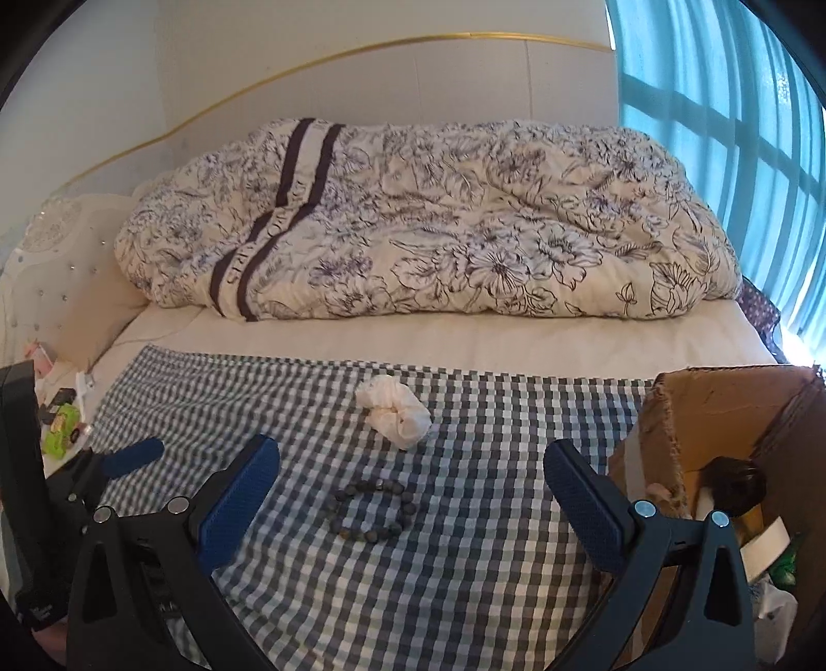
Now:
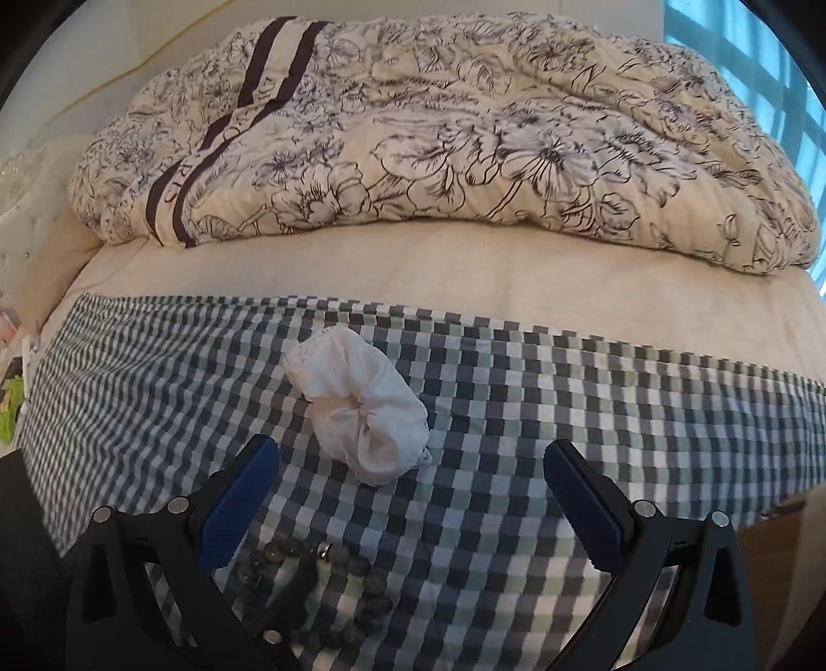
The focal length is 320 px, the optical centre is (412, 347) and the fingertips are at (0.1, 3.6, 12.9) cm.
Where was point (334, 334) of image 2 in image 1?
[383, 378]
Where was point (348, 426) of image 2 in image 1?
[392, 420]
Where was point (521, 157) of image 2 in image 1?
[481, 272]
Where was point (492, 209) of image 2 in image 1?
[465, 305]
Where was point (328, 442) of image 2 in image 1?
[381, 429]
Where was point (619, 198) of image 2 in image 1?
[542, 290]
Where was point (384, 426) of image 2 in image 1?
[411, 416]
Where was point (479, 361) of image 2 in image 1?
[455, 391]
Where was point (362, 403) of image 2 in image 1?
[398, 408]
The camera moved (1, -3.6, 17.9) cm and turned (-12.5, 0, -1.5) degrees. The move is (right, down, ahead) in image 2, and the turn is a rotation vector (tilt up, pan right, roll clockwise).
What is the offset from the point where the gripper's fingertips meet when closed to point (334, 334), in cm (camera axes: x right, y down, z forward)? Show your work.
In image 1: (383, 378)
Lens distortion: small
Without the rotation = (383, 378) rotated by (12.5, 0, 1.5) degrees = (383, 307)
Shift in x = 383 - 334 = 49 px
Pixels from centre = 383 - 412 = -29 px
Depth = (focal length * move right - pixels from centre * move ahead) / shift = (320 * 1 - (-29) * 17.9) / 49 = (320 - (-519.1)) / 49 = 839.1 / 49 = 17.1 cm
Right of the camera = (x - centre x) * depth / focal length = (334 - 412) * 17.1 / 320 = -4.2 cm
Down from the camera = (y - centre y) * depth / focal length = (334 - 347) * 17.1 / 320 = -0.7 cm
From the fingertips = (right, down, depth) - fingertips = (-4.2, -0.7, 17.1) - (0.1, 3.6, 12.9) = (-4.3, -4.3, 4.2) cm
Between the fingers? no
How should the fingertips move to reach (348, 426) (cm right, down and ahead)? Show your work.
In image 1: (392, 420)
Lens distortion: small
Without the rotation = (392, 420) rotated by (12.5, 0, 1.5) degrees = (392, 348)
Shift in y = 348 - 426 = -78 px
Pixels from centre = 348 - 347 = 1 px
Depth = (focal length * move down - pixels from centre * move ahead) / shift = (320 * (-3.6) - 1 * 17.9) / (-78) = (-1152 - 17.9) / (-78) = -1169.9 / (-78) = 15.0 cm
Right of the camera: about -3.1 cm
Down from the camera: about 3.9 cm
From the fingertips = (right, down, depth) - fingertips = (-3.1, 3.9, 15.0) - (0.1, 3.6, 12.9) = (-3.2, 0.3, 2.1) cm
Between the fingers? no
